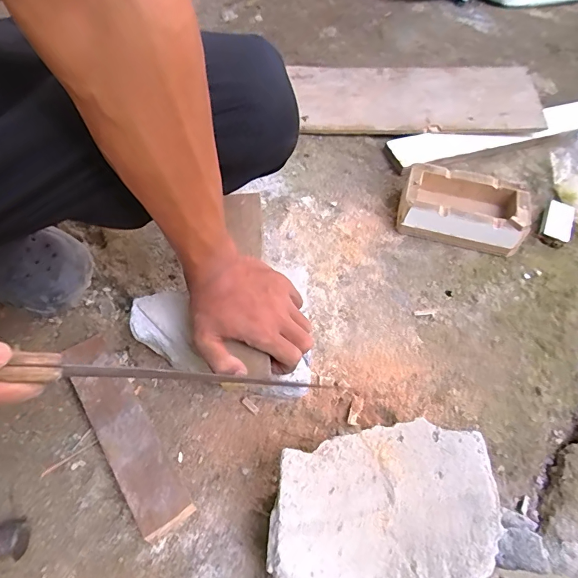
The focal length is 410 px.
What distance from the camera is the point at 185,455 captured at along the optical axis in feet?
1.463

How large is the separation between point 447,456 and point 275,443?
0.177 meters

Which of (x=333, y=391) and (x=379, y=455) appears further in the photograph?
(x=333, y=391)

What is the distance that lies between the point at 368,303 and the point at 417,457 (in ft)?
0.696

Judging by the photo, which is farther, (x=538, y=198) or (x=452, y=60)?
(x=452, y=60)

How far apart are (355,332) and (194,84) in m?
0.364

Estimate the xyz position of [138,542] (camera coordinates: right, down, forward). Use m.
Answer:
(-0.147, 0.246, 0.403)

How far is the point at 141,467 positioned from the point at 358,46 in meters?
0.884

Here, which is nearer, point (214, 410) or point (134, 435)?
point (134, 435)

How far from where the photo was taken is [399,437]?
388 millimetres

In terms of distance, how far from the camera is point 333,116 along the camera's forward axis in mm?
719

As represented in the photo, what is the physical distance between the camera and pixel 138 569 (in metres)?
0.390

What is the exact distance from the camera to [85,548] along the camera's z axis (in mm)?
396

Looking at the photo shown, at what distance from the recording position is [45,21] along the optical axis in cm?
18.6

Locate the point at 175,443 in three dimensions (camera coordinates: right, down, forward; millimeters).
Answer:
(-124, 169, 453)

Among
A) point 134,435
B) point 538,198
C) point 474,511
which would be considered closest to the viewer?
point 474,511

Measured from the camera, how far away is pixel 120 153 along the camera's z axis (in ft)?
0.812

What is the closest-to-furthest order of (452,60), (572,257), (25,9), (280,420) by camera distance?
(25,9)
(280,420)
(572,257)
(452,60)

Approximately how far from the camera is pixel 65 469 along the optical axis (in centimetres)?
43.4

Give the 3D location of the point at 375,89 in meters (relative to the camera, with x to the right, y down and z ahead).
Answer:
(0.156, -0.361, 0.749)

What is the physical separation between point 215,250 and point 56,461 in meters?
0.294

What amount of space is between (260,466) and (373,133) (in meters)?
0.557

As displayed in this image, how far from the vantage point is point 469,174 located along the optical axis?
1.966 feet
